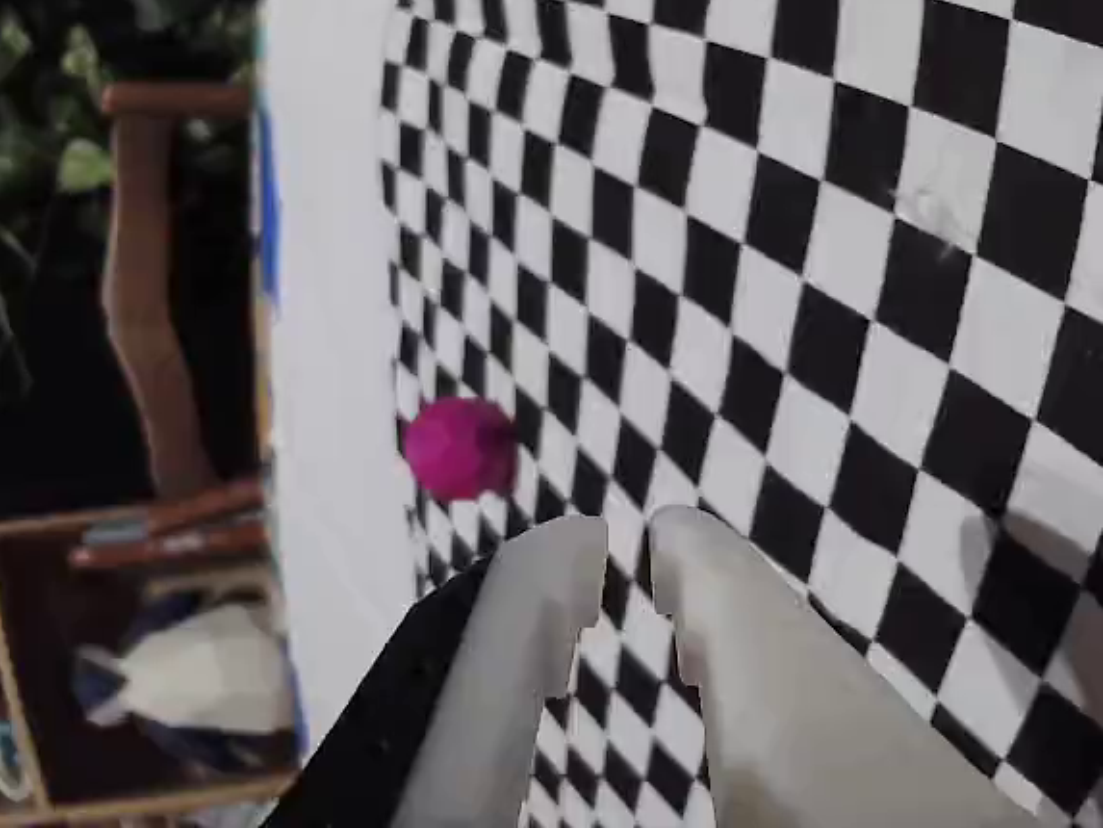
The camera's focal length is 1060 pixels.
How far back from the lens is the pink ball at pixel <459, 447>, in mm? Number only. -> 320
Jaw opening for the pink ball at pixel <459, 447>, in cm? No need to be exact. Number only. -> 3
